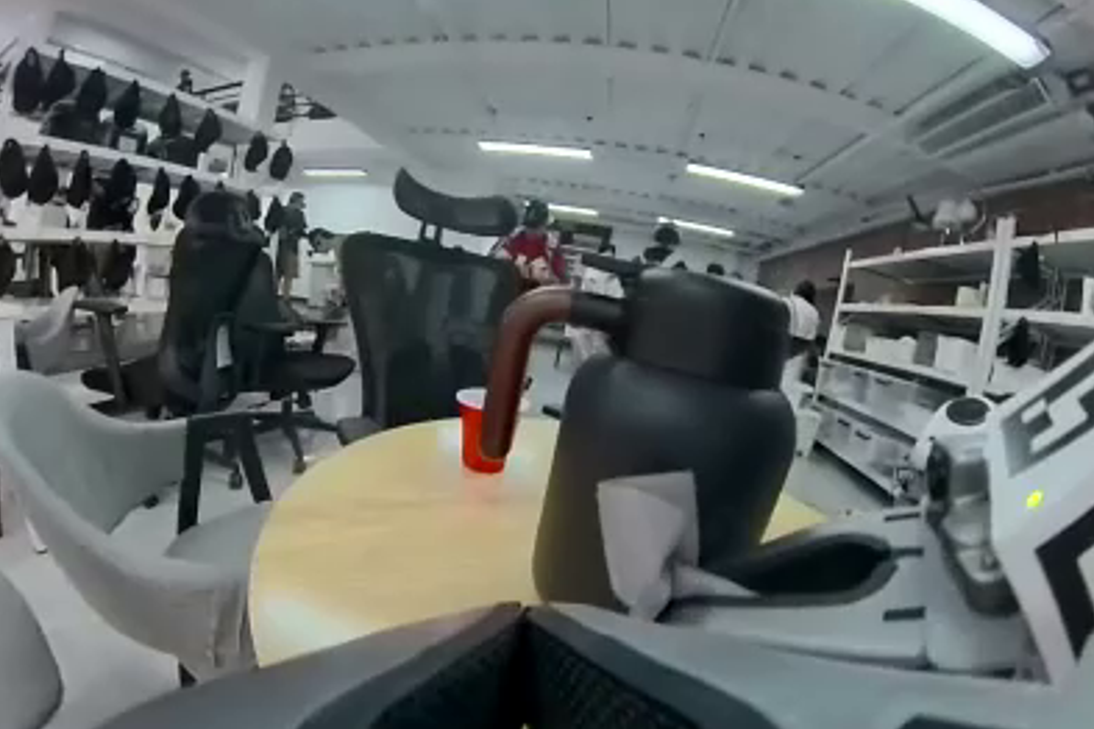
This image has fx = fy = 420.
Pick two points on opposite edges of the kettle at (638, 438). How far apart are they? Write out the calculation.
Actual span ≈ 17.5 cm
Endpoints: (482, 447), (794, 430)
Span in pixels = √((794 − 482)² + (447 − 430)²) = 312 px
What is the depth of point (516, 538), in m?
0.336
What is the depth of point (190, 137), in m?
1.959
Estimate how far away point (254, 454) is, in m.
0.762
